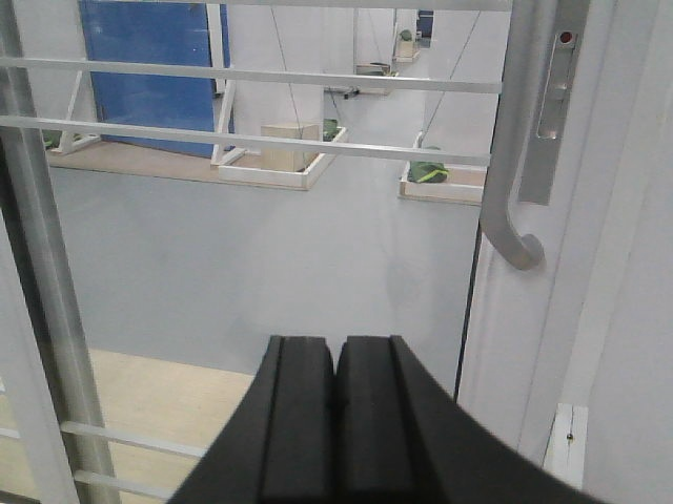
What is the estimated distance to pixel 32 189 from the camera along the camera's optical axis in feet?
2.14

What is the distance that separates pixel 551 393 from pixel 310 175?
0.35 m

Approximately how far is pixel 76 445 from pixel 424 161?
723 mm

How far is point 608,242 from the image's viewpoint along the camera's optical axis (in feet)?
1.62

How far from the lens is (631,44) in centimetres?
42.0

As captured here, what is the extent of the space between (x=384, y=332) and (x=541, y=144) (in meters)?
0.27

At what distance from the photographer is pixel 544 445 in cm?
59.5

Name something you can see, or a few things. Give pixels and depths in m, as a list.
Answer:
- blue panel (158, 40): 0.516 m

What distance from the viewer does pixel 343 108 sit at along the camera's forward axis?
0.50 meters

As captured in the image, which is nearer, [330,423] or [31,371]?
[330,423]

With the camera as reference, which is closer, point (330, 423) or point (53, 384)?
point (330, 423)

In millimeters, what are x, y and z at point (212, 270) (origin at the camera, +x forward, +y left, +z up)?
(632, 149, -45)

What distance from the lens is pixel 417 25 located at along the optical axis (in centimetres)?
45.6

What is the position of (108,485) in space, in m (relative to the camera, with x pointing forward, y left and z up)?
(0.840, 0.363, -0.405)

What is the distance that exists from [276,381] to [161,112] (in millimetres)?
507

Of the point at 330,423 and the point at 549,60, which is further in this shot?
the point at 549,60

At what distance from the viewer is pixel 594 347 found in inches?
21.34

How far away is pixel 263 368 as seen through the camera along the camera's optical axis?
0.10 meters
